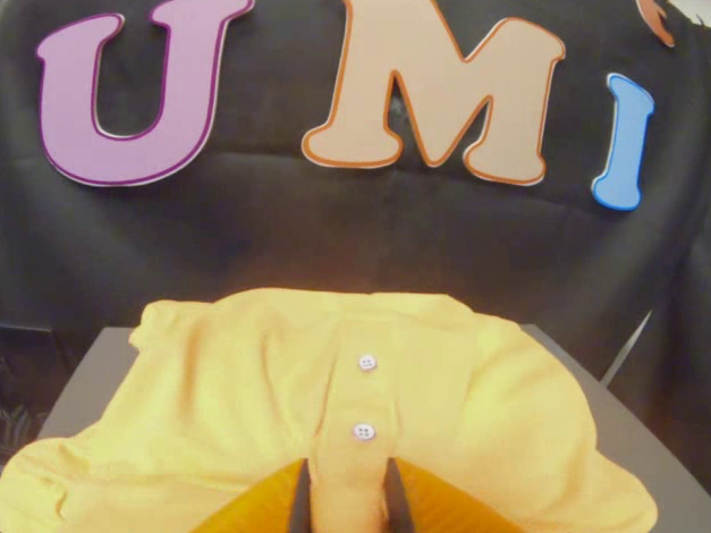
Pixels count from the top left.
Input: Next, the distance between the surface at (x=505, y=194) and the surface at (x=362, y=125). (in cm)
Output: around 21.9 cm
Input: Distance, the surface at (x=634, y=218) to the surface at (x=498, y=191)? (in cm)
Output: around 30.6 cm
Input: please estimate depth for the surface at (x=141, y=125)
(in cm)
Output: around 36.5 cm
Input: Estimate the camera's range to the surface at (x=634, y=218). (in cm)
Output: around 52.4 cm
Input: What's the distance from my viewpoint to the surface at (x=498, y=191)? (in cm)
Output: around 47.1 cm
